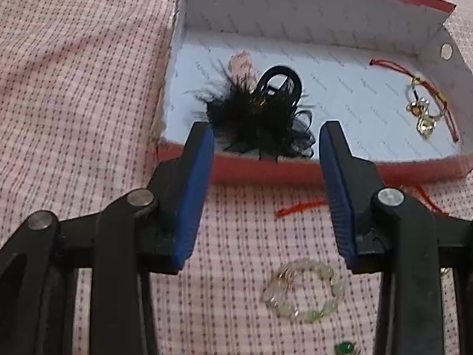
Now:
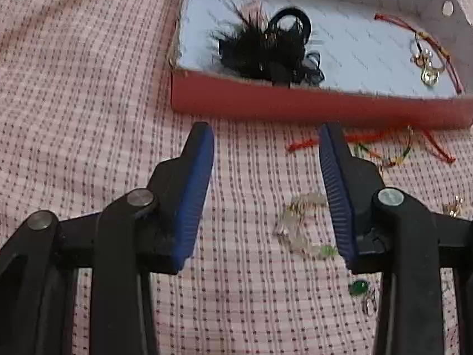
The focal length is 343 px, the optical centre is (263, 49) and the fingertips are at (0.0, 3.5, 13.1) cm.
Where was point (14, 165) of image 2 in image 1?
[5, 229]
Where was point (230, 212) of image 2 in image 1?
[218, 279]
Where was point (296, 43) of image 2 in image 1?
[285, 107]
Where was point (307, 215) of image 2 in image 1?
[295, 281]
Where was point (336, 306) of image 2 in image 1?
out of view
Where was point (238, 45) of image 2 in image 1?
[225, 109]
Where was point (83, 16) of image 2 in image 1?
[69, 71]
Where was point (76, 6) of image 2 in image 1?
[61, 60]
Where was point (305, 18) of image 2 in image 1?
[296, 77]
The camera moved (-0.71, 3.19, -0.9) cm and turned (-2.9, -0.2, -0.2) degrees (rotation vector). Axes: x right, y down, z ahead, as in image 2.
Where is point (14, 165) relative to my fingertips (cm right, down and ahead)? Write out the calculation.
Match in image 1: (5, 229)
Lens distortion: too large to triangulate
Estimated depth ≈ 15.8 cm
Right of the camera ≈ -15.0 cm
Down from the camera ≈ 7.0 cm
Offset = (right, down, depth) - fingertips = (-15.0, 7.0, 15.8) - (0.0, 3.5, 13.1) = (-15.0, 3.5, 2.7) cm
Between the fingers? no
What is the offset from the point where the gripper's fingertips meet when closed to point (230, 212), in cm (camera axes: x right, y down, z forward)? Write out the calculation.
Match in image 1: (218, 279)
Lens distortion: too large to triangulate
Estimated depth ≈ 18.3 cm
Right of the camera ≈ -1.9 cm
Down from the camera ≈ 9.4 cm
Offset = (right, down, depth) - fingertips = (-1.9, 9.4, 18.3) - (0.0, 3.5, 13.1) = (-1.9, 5.9, 5.2) cm
Between the fingers? no
